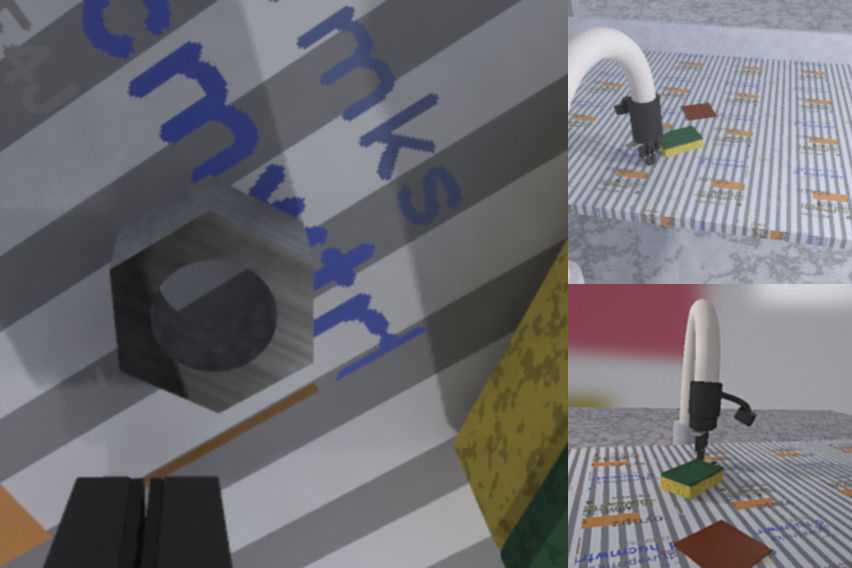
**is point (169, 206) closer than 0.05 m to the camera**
Nope.

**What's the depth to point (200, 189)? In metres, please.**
0.112

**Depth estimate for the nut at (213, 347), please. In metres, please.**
0.119

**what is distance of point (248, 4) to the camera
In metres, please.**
0.106

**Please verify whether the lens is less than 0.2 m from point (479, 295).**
Yep.

